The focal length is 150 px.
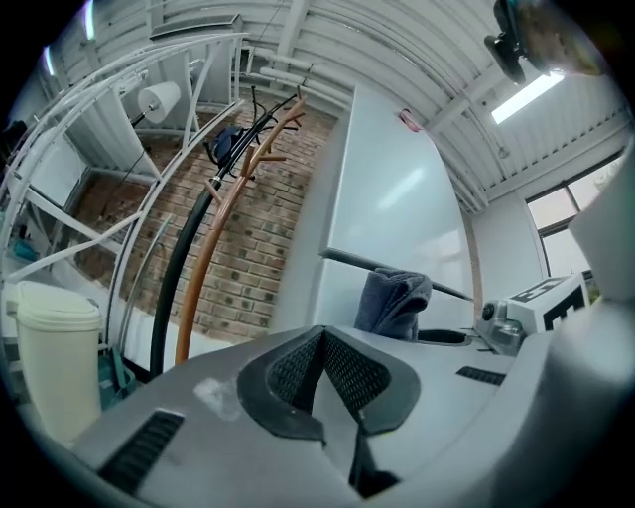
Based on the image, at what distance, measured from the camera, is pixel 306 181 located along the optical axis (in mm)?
950

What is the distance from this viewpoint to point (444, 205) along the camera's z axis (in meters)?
0.361

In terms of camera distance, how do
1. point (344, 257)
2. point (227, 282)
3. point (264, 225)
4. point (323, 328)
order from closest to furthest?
1. point (323, 328)
2. point (344, 257)
3. point (227, 282)
4. point (264, 225)

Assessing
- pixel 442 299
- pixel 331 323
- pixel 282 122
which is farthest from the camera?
pixel 282 122

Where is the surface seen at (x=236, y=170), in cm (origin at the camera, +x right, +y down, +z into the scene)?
(-52.3, -52.4, 79.3)

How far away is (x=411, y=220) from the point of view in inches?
9.93

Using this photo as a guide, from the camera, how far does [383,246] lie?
0.204m

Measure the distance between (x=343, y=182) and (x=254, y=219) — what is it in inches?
26.92

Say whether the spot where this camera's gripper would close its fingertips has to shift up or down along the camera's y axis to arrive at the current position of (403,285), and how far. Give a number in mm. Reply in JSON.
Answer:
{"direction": "up", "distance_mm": 29}

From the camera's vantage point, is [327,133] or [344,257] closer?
[344,257]

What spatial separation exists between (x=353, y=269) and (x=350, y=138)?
263mm

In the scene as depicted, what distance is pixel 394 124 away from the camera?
1.272ft

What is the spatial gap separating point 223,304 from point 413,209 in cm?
79.4

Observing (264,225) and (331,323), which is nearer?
(331,323)

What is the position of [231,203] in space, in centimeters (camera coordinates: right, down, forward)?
(-24.0, -13.6, 36.0)

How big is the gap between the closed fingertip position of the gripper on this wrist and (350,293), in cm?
6.6

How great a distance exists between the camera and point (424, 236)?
0.257 m

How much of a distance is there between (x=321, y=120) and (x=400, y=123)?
1.213 metres

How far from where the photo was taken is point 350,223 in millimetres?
194

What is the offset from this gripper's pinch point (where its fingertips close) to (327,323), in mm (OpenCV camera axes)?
(0, 21, 42)

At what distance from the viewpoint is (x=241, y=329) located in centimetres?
61.3

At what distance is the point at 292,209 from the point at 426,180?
0.697 meters

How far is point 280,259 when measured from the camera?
766mm

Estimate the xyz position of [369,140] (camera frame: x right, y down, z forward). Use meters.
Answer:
(0.109, -0.255, 0.280)

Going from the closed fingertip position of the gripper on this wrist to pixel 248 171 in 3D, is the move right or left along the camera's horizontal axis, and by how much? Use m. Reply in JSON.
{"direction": "left", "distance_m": 0.224}

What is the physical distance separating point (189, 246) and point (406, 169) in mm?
686

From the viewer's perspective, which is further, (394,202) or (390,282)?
(394,202)
